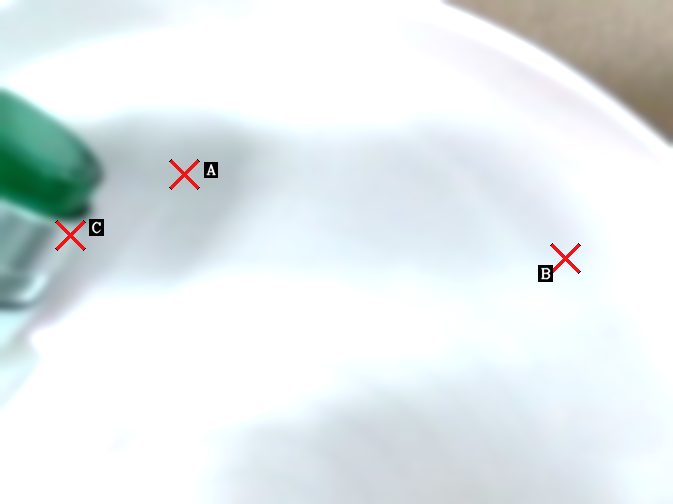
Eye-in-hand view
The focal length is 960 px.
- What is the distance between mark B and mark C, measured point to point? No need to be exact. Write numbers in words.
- Seven centimetres
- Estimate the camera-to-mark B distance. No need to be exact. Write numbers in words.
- Thirteen centimetres
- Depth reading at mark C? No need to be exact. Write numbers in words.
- Thirteen centimetres
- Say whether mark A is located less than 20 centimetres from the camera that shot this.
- Yes
